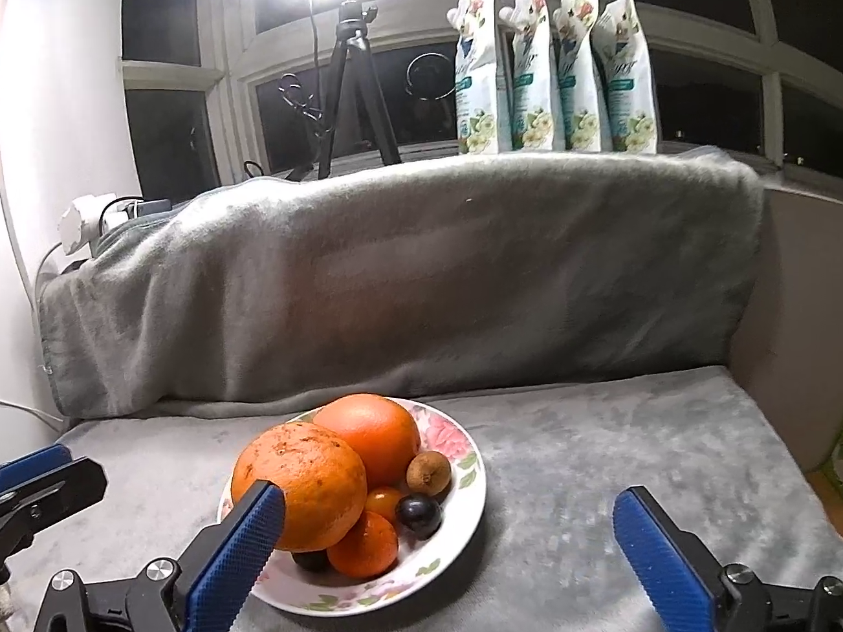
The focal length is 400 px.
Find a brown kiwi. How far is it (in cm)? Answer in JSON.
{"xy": [431, 468], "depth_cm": 23.5}
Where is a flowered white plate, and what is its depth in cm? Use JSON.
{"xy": [283, 585], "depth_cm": 18.8}
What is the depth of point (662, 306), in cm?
30.6
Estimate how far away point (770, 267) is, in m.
0.279
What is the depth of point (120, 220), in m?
0.303
